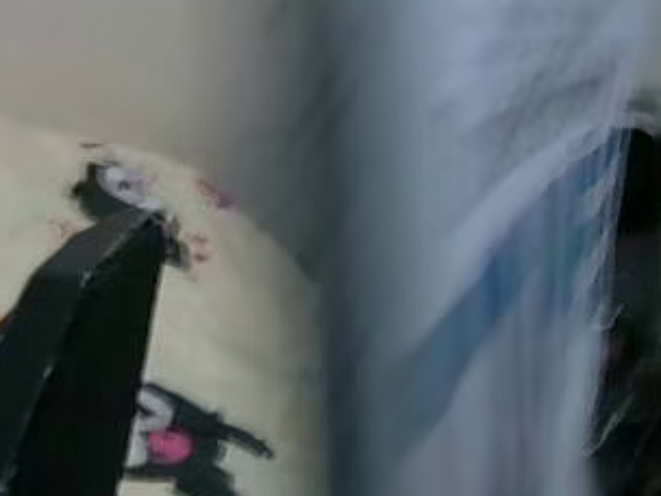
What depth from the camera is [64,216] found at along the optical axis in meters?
0.955

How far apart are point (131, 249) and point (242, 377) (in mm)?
870

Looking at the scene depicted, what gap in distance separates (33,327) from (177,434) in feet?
2.434

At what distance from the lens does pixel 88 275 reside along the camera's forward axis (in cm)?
8.9

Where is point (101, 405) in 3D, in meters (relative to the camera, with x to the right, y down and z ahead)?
(-0.022, 0.015, 0.088)

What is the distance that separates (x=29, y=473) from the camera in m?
0.074

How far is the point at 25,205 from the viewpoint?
0.917m

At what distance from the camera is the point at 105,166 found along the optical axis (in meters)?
1.131

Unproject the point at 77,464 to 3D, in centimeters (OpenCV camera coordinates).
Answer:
(-2.2, 1.9, 8.2)

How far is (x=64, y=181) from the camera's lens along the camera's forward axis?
3.371 feet

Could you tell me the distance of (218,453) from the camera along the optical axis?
81.0cm

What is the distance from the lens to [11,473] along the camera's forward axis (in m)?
0.072

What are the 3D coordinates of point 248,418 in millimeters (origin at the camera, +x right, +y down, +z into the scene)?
(-79, 166, 896)

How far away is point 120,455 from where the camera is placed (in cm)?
9.3
